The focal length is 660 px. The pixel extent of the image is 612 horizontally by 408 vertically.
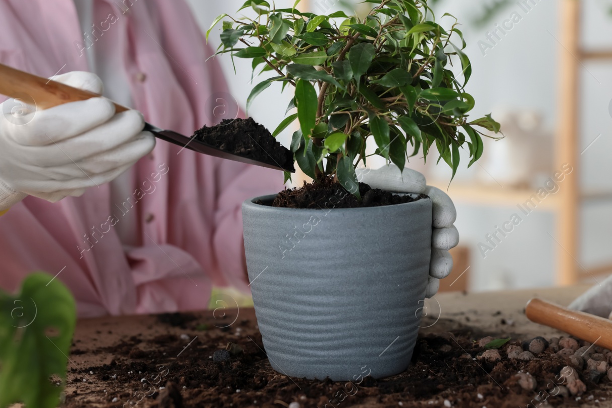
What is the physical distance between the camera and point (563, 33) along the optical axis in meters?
2.38

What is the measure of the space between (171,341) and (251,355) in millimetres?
144

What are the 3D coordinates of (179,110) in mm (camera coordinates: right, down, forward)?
(-243, -179, 1272)

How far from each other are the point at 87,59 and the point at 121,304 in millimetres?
445

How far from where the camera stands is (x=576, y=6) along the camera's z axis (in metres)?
2.33

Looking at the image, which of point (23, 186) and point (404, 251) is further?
point (23, 186)

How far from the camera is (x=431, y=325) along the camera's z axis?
3.15 ft

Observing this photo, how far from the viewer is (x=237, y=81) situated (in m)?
3.66

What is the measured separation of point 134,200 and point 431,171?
1968mm

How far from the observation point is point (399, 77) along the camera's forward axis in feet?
2.18

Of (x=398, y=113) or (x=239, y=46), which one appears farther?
(x=239, y=46)

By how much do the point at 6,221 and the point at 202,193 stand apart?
36 cm

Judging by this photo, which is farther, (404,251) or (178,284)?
(178,284)

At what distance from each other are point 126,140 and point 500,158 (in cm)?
214

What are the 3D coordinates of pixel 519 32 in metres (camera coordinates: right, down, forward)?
(0.96, -0.77, 2.95)

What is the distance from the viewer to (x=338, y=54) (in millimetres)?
696

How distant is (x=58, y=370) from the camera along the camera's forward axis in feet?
1.51

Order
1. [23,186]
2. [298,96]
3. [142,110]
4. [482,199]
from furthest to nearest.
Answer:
[482,199] → [142,110] → [23,186] → [298,96]

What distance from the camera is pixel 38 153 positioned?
2.58 ft

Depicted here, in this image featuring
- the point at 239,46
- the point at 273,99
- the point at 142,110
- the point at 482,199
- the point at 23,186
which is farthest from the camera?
the point at 273,99

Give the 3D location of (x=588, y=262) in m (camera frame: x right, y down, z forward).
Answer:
(1.23, 0.25, 2.83)

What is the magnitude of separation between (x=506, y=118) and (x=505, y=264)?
1.01 meters

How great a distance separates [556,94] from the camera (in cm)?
286
